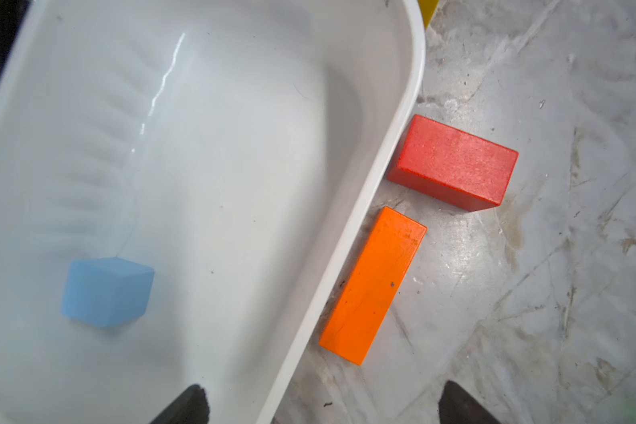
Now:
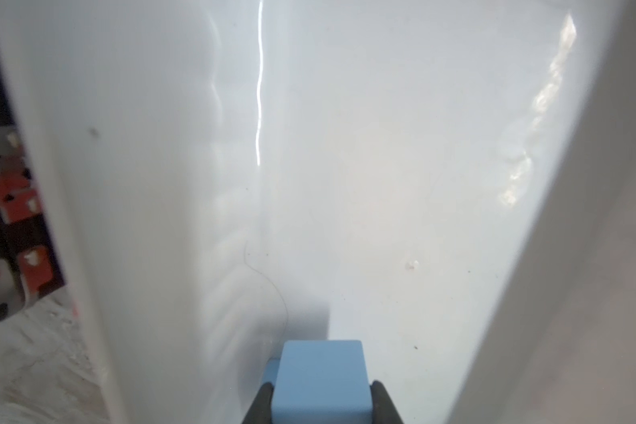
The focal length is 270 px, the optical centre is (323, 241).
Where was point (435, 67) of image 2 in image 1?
[223, 145]
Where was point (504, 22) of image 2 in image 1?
[248, 124]
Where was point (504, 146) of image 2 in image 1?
[267, 174]
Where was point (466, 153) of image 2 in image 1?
[249, 180]
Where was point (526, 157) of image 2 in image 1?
[279, 178]
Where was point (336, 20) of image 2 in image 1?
[175, 133]
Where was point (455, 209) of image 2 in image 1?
[253, 211]
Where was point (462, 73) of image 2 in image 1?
[236, 146]
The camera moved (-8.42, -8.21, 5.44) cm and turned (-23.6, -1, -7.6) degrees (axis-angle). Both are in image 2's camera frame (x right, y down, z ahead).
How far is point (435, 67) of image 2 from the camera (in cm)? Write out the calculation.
Same point in image 1: (223, 145)
Lens distortion: small, but non-square pixels can throw off triangulation
Depth ≈ 8.3 cm
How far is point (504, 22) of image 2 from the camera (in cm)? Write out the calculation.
Same point in image 1: (248, 124)
Lens distortion: small, but non-square pixels can throw off triangulation
Depth ≈ 7.8 cm
